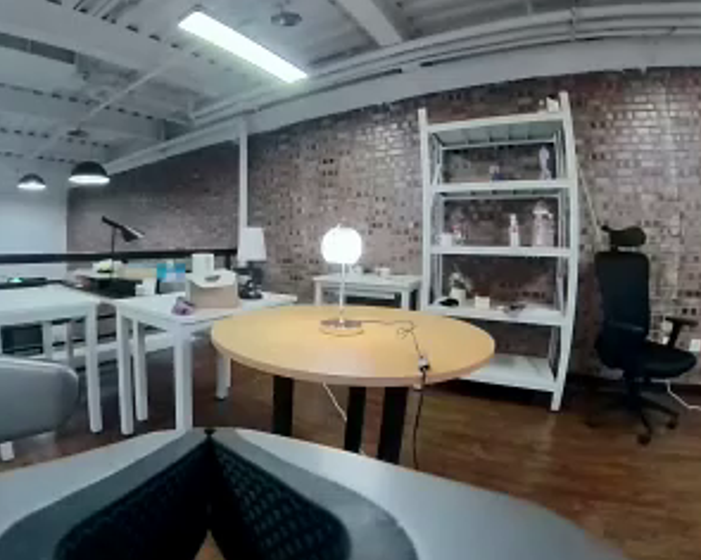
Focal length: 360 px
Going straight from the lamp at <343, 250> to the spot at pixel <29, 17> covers 2.83 m.
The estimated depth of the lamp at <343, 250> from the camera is 1.18 m.
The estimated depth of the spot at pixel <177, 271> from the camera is 2.10 m.
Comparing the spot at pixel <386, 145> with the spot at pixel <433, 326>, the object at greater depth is the spot at pixel <386, 145>.
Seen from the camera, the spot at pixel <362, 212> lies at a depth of 3.49 m.
